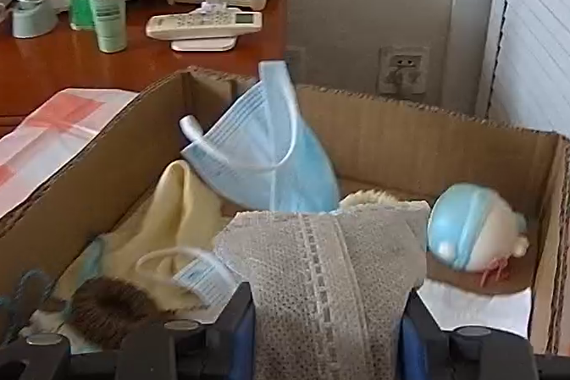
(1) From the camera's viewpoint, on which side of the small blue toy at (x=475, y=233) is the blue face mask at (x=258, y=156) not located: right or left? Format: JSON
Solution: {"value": "right"}
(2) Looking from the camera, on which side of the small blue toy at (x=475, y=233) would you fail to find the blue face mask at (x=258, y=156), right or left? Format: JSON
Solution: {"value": "right"}
